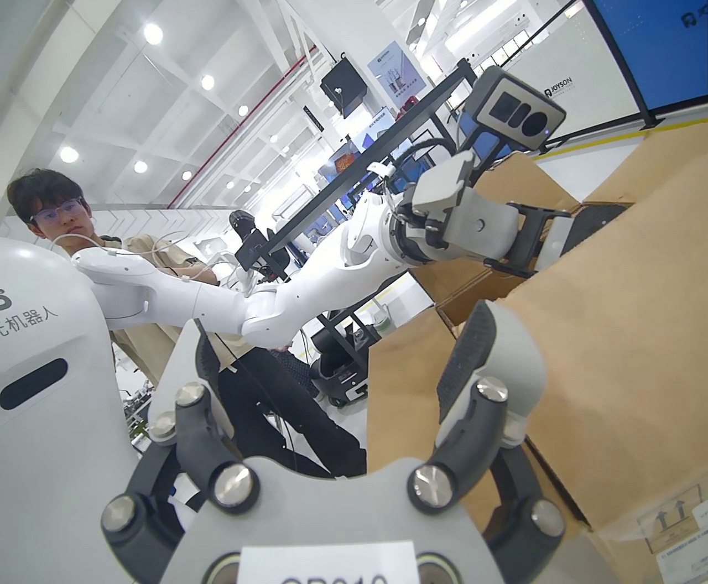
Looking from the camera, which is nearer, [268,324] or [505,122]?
[505,122]

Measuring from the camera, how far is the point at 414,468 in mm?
62

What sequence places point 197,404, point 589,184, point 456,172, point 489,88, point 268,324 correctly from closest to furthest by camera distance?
1. point 197,404
2. point 456,172
3. point 489,88
4. point 268,324
5. point 589,184

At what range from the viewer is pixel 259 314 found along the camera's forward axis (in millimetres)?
472

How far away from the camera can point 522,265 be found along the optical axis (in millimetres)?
186

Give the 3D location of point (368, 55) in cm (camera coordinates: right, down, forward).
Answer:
(31.5, -307.5, 326.6)

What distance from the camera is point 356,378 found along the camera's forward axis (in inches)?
60.63

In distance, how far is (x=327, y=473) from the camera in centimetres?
95.0

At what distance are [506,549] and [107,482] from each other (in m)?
0.417

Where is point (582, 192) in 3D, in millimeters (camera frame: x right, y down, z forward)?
(1793, -755, 1879)

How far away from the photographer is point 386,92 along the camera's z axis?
335.7 cm

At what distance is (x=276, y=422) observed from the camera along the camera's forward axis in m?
0.962

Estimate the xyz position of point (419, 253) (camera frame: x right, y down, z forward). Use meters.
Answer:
(0.074, -0.038, 0.262)

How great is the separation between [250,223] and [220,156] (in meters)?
4.225

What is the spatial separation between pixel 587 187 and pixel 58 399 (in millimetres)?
2852

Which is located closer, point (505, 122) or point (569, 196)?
point (505, 122)

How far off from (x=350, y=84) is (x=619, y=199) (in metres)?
4.187

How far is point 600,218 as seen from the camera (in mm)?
154

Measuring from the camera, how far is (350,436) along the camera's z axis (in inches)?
42.26

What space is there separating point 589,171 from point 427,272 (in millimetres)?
2676

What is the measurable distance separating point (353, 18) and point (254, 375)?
14.423 feet

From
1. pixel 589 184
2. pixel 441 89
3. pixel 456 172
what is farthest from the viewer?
pixel 589 184

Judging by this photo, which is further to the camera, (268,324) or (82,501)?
(268,324)
